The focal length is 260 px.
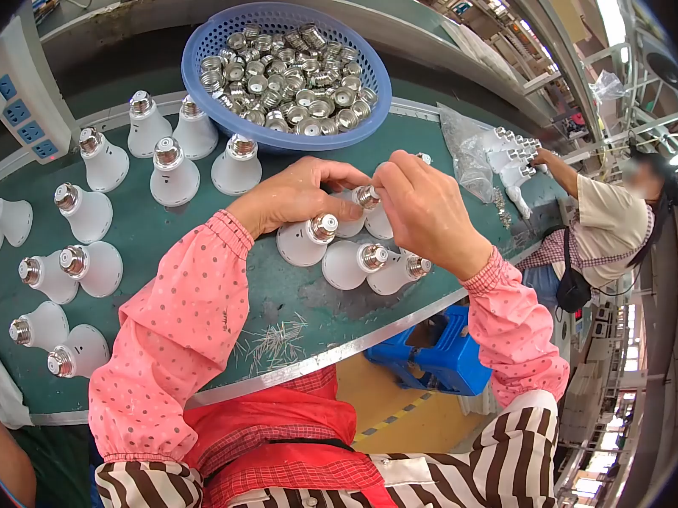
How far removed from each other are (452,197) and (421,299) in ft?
0.722

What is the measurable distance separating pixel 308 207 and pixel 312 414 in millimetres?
356

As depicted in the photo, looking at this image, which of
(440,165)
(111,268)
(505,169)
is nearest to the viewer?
(111,268)

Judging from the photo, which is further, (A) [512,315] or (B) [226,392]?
(B) [226,392]

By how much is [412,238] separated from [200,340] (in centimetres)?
21.7

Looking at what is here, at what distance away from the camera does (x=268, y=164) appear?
0.317 m

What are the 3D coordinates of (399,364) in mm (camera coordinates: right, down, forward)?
(265, 482, 1042)

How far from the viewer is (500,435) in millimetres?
201

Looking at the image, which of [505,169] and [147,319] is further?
[505,169]

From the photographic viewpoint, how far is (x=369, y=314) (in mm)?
357

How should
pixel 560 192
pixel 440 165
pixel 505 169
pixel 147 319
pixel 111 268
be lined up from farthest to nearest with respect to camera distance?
1. pixel 560 192
2. pixel 505 169
3. pixel 440 165
4. pixel 111 268
5. pixel 147 319

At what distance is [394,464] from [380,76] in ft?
1.654

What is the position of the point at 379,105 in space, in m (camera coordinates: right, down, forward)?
(0.056, -0.200, 0.306)

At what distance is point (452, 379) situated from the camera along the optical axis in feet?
2.849

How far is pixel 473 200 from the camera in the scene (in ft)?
1.713

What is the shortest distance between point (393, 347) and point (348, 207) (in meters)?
0.897

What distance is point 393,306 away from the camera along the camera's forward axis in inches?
14.89

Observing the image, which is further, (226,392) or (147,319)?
(226,392)

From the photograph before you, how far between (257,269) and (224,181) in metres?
0.115

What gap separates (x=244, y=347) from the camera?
27.6cm

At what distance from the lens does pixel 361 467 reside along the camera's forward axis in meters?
0.210

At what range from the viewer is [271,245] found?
1.032 feet

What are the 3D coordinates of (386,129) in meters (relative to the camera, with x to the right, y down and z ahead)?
(0.091, -0.235, 0.444)
